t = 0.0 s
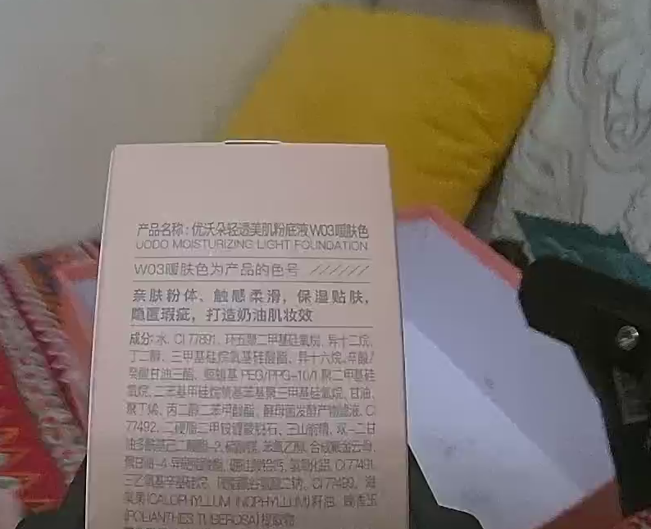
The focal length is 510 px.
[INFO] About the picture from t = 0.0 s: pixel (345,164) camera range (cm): 10.6
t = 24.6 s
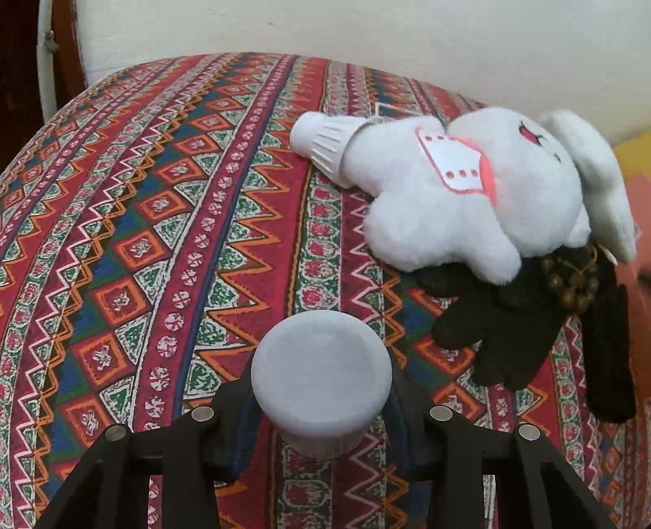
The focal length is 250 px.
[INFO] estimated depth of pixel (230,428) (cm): 6.8
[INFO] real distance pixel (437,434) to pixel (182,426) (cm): 8.2
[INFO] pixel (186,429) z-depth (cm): 6.0
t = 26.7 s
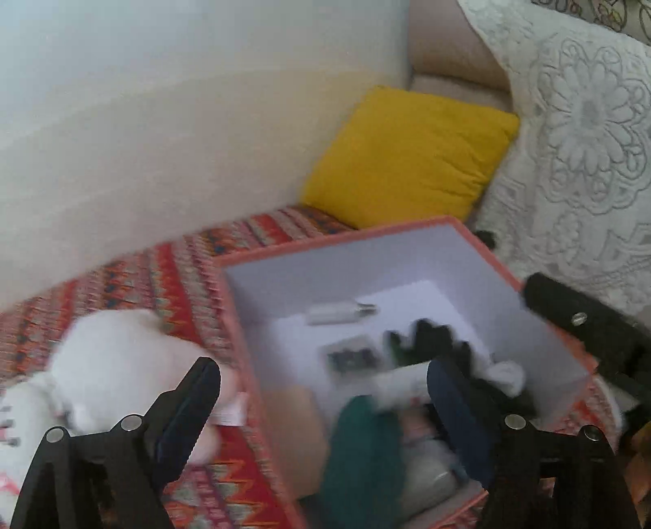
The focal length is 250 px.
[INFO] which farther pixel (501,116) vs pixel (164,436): pixel (501,116)
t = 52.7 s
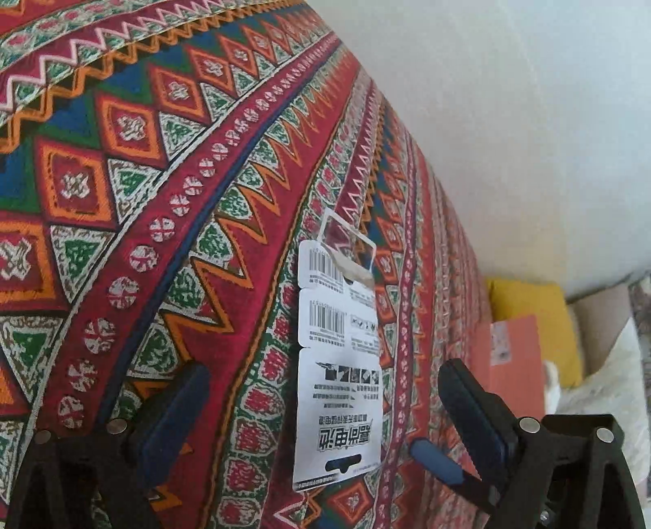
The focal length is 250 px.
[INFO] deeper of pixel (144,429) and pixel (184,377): pixel (184,377)
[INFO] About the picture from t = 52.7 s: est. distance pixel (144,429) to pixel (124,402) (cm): 2.0
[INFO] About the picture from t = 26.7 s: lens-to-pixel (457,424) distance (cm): 6.5
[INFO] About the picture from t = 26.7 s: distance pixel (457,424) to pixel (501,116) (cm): 48.0
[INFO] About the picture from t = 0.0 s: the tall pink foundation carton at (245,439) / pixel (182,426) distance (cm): 1.1
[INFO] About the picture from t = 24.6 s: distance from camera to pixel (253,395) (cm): 8.5
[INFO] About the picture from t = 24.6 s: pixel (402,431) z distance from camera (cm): 6.8
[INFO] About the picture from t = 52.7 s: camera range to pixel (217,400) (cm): 8.8
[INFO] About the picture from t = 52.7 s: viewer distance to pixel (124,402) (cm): 6.4
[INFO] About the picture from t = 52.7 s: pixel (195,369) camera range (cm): 8.5
